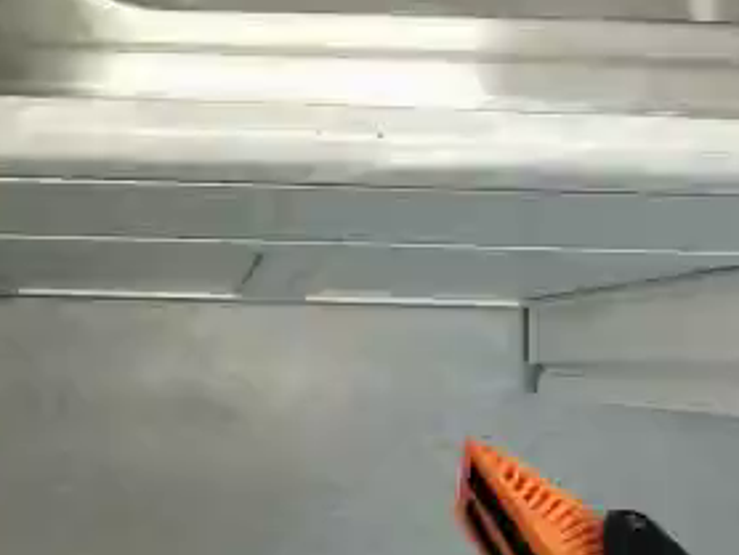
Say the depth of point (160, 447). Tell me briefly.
About 105.6 cm.
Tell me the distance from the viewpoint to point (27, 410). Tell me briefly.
Close to 100.0 cm.
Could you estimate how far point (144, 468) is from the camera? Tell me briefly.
Around 104.4 cm.
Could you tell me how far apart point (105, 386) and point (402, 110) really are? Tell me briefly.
It comes to 91.7 cm.
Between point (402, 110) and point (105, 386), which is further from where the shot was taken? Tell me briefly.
Point (105, 386) is further.
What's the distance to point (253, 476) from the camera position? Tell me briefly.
Point (253, 476) sits about 109.4 cm away.
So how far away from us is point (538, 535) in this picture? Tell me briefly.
Close to 14.7 cm.
